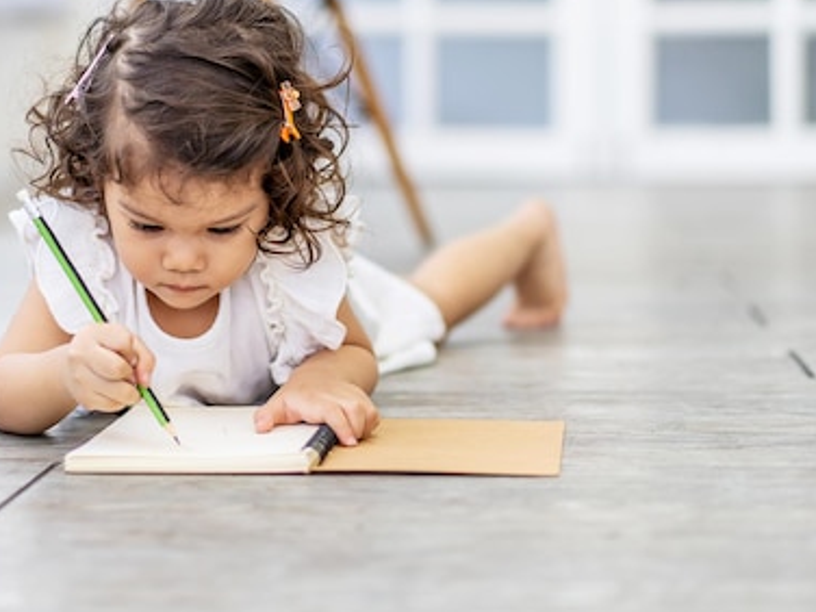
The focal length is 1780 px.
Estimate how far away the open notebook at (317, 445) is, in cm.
115.7
